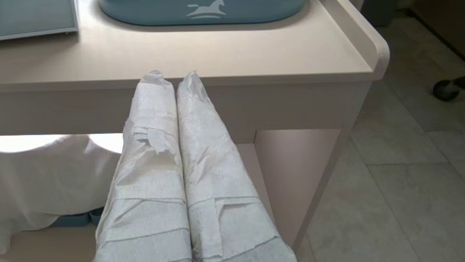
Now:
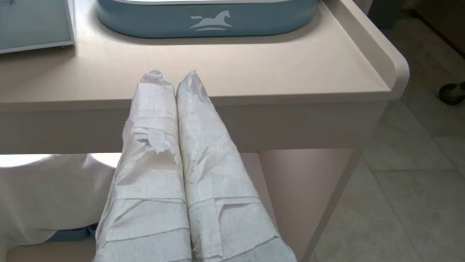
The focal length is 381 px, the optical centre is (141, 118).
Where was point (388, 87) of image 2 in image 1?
[371, 68]
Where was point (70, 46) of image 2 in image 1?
[74, 33]
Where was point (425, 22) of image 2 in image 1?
[420, 21]
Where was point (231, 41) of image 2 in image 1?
[225, 28]
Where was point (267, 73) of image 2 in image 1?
[259, 57]
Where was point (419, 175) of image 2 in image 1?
[412, 168]
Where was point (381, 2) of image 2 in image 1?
out of view
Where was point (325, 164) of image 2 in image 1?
[315, 147]
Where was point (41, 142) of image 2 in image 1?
[46, 122]
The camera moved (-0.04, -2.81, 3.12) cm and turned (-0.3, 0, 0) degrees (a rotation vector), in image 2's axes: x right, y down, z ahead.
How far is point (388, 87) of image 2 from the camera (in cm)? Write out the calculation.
Same point in image 1: (371, 68)
Lens distortion: small
Corrected for the turn = (371, 68) rotated by (0.3, 0, 0) degrees = (371, 66)
Disparity in y = 66 - 87 = -21 px
Pixels from centre = 66 - 118 = -52 px
Depth = (focal length * move down - pixels from centre * move ahead) / disparity = (381 * (-2.81) - (-52) * 3.12) / (-21) = (-1070.61 - (-162.24)) / (-21) = -908.37 / (-21) = 43.3 cm
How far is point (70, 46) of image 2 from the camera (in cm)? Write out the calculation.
Same point in image 1: (74, 33)
Lens distortion: small
Corrected for the turn = (74, 33) rotated by (0.3, 0, 0) degrees = (74, 31)
Disparity in y = 31 - 46 = -15 px
Pixels from centre = 31 - 118 = -87 px
Depth = (focal length * move down - pixels from centre * move ahead) / disparity = (381 * (-2.81) - (-87) * 3.12) / (-15) = (-1070.61 - (-271.44)) / (-15) = -799.17 / (-15) = 53.3 cm
